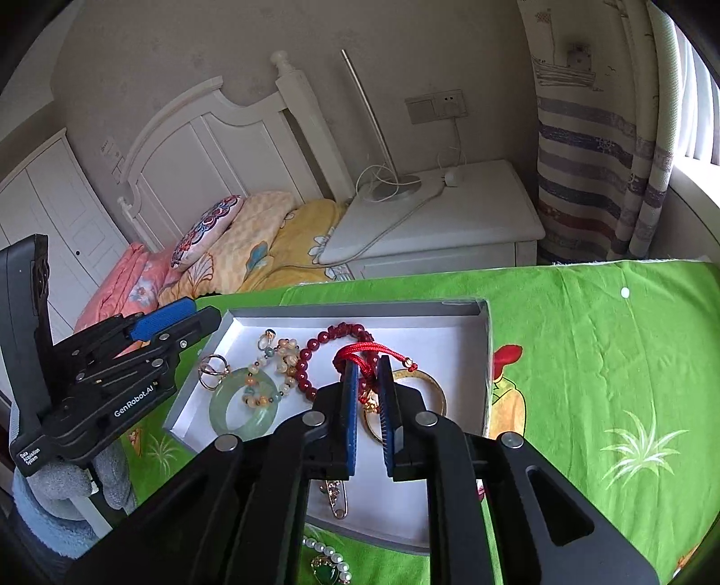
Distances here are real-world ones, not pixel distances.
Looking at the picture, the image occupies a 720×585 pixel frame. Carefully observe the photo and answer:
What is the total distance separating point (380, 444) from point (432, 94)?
0.848 meters

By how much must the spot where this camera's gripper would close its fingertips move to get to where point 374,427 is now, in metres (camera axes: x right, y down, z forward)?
(0.007, 0.054, 0.051)

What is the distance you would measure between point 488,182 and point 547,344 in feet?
1.984

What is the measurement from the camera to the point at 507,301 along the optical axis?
0.691ft

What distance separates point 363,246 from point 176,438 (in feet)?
1.741

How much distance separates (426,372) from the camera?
197 mm

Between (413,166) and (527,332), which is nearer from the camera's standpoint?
(527,332)

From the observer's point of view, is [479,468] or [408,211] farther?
[408,211]

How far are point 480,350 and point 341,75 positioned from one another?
2.807ft

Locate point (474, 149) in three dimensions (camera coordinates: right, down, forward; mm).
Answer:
(346, -457, 716)

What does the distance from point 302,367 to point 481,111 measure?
2.694ft

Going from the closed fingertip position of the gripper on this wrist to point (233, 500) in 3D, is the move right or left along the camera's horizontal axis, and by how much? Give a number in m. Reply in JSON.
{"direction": "left", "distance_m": 0.033}

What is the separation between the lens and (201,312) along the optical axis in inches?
6.44

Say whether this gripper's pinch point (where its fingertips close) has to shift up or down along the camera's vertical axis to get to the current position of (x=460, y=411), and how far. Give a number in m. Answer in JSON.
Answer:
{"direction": "down", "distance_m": 0.039}

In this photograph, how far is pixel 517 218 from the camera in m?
0.502

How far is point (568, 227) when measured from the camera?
0.463 meters

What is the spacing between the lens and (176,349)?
137 mm

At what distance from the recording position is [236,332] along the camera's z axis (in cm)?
31.6

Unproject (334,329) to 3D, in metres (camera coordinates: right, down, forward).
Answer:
(-0.026, 0.029, 0.250)

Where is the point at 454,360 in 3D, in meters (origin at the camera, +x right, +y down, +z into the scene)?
(0.068, 0.046, 0.195)

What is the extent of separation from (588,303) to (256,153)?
1044mm

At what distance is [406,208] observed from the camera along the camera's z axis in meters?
0.677

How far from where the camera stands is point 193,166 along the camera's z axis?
0.948 metres

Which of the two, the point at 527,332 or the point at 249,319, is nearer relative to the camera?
the point at 527,332

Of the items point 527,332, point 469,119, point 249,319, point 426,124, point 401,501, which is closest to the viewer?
point 401,501

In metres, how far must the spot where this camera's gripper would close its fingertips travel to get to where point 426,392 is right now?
0.078

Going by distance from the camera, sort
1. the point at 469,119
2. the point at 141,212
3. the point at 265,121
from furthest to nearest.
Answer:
the point at 141,212 → the point at 265,121 → the point at 469,119
